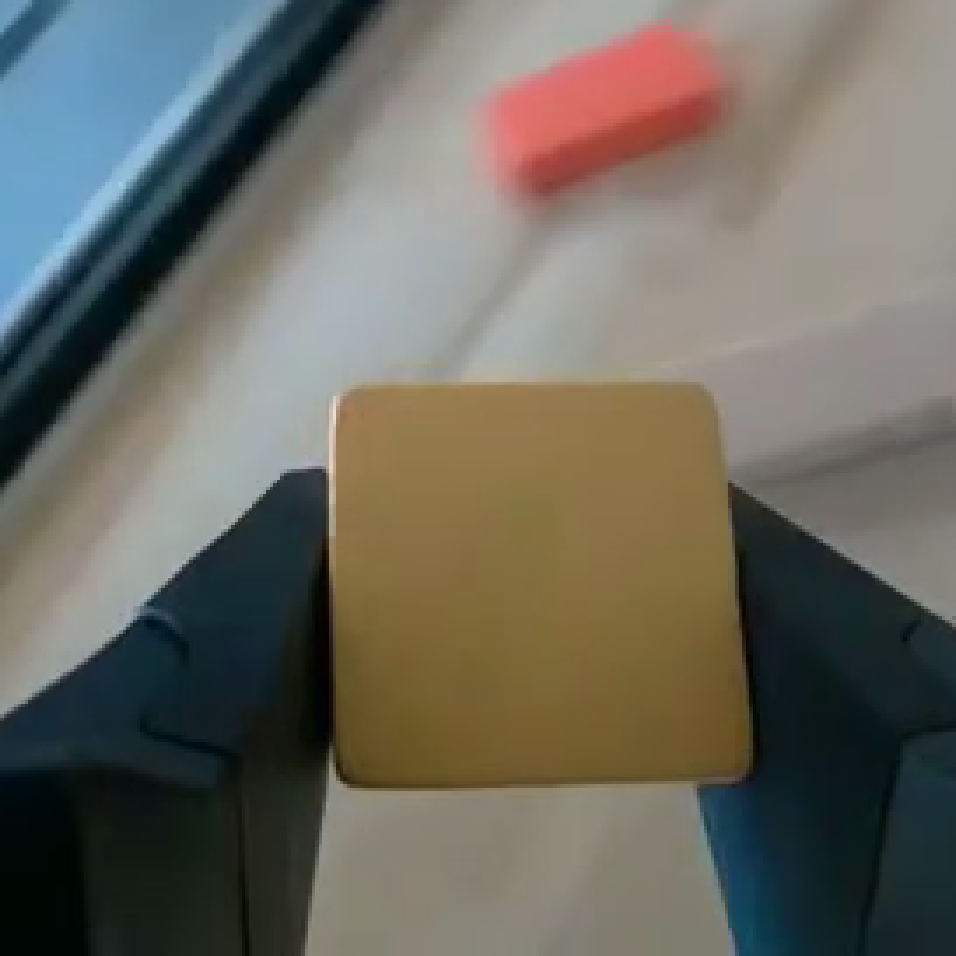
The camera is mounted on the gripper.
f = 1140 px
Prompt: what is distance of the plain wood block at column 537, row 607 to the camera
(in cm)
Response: 8.2 cm.

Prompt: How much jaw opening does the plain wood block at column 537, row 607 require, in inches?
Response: Just about 1.2 in.

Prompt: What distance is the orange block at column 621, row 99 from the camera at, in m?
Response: Close to 0.303 m.

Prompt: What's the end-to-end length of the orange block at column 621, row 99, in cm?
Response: Probably 6.3 cm.

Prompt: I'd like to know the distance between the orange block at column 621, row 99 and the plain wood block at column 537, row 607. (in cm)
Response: 24.1 cm or so.

